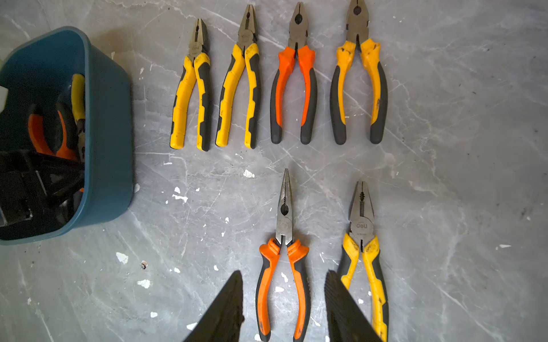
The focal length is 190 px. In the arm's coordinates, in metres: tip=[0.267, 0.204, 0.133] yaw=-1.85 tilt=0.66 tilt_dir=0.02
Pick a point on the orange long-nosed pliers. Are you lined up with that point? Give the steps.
Orange long-nosed pliers: at (285, 225)
Spot straight below the gripper: (305, 239)
Error right in the picture ≈ -0.020 m
Error up in the picture ≈ 0.015 m
Picture right, in the arm's axes = (cos(yaw), sin(yaw)) = (cos(-1.85), sin(-1.85)) = (-0.276, -0.961)
Picture up, in the arm's axes = (-sin(yaw), cos(yaw)) = (0.961, -0.276)
Move = error right · picture right + error up · picture up = -0.020 · (-0.276, -0.961) + 0.015 · (0.961, -0.276) = (0.020, 0.015) m
Target = tip + move = (0.267, 0.204) + (0.020, 0.015) = (0.287, 0.219) m
Distance to move = √(0.020² + 0.015²) = 0.025 m
Lined up (within 0.02 m)? 0.025 ≥ 0.02, so no
